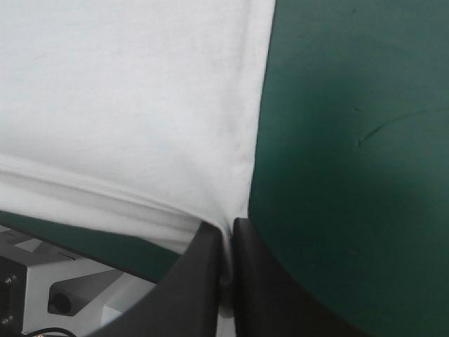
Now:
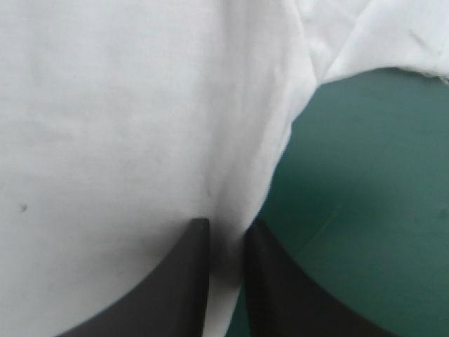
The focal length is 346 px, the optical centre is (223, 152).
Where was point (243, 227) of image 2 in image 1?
moved
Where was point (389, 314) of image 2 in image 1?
out of view
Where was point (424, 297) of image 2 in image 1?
out of view
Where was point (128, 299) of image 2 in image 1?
on the gripper
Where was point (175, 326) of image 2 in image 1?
on the gripper
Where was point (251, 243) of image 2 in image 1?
on the gripper
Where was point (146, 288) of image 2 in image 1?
on the gripper
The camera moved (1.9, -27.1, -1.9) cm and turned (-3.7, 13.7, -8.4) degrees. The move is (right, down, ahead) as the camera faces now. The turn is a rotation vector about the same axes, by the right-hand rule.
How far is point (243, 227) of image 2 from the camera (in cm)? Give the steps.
Same point in image 1: it moved, so can't triangulate
Estimated depth ≈ 11.1 cm
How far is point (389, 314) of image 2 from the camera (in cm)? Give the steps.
Same point in image 1: out of view, so can't triangulate
Estimated depth ≈ 12.1 cm
